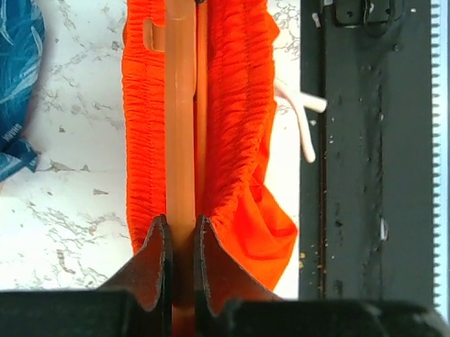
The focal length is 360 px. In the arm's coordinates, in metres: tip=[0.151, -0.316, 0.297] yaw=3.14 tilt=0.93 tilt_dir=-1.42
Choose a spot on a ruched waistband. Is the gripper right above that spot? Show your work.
Ruched waistband: at (241, 95)
Where the gripper would land: (240, 202)
Error right in the image: about 0.020 m
Error up in the image: about 0.063 m
Image right, in the arm's axes = (cos(yaw), sin(yaw)) = (cos(3.14), sin(3.14)) = (-1.000, 0.002)
Image up, in the arm's axes = (-sin(yaw), cos(yaw)) = (-0.002, -1.000)
Move = error right * image right + error up * image up = 0.020 * (-1.000, 0.002) + 0.063 * (-0.002, -1.000) = (-0.020, -0.063) m
New position = tip + move = (0.151, -0.316) + (-0.020, -0.063) = (0.131, -0.379) m
Length of the move = sqrt((-0.020)^2 + (-0.063)^2) = 0.066 m
Lined up (within 0.02 m)? 0.066 >= 0.02, so no
